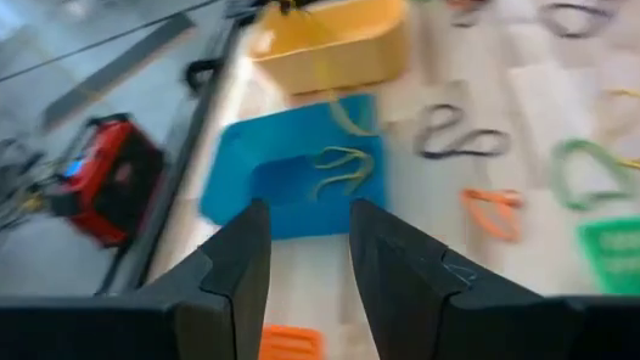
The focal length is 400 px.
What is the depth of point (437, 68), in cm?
46.6
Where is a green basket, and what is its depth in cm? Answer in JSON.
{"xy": [621, 241], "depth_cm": 24.1}
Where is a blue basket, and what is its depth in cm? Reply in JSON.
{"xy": [264, 170], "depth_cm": 48.1}
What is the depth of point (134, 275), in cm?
44.6
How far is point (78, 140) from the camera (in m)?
1.709
